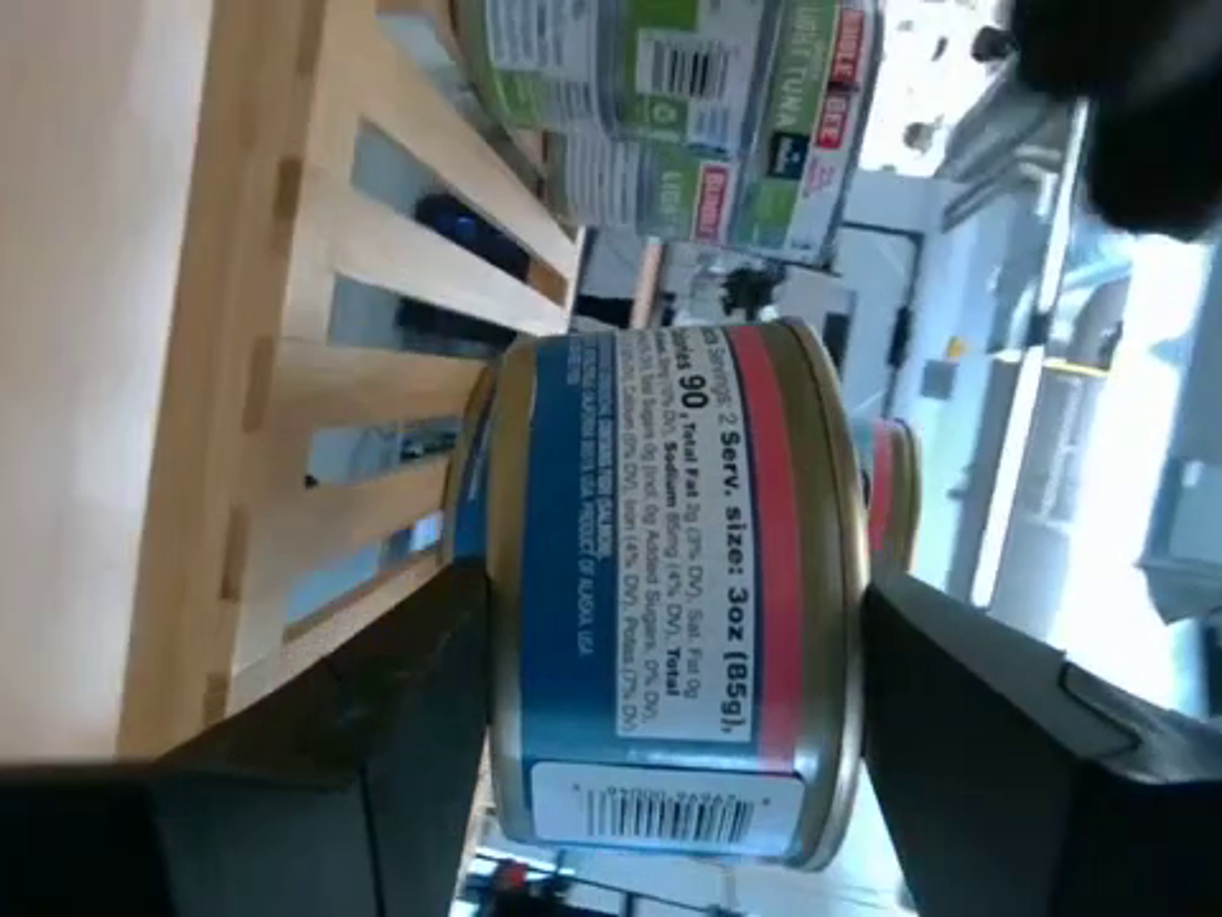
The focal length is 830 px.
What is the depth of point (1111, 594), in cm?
303.3
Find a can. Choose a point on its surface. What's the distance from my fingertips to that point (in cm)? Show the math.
Where the fingertips would meet: pixel (670, 597), depth ≈ 10.9 cm
Can: pixel (663, 625), depth ≈ 9.4 cm
Ahead = object depth - fingertip depth = 9.4 - 10.9 = -1.5 cm
Right of the fingertips ≈ -0.2 cm
Down from the fingertips ≈ 0.1 cm
Distance = √(ahead² + right² + down²) = √((-1.5)² + (-0.2)² + 0.1²) = 1.5 cm
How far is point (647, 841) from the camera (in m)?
0.101
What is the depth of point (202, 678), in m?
0.144
